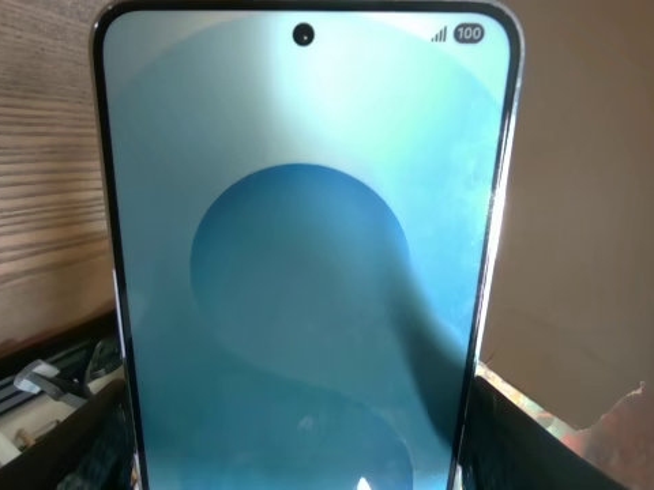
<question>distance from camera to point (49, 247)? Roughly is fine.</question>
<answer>302 mm</answer>
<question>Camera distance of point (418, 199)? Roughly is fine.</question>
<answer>79 mm</answer>
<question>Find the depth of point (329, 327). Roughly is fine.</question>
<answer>84 mm</answer>
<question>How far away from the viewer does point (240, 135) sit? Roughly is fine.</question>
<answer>74 mm</answer>
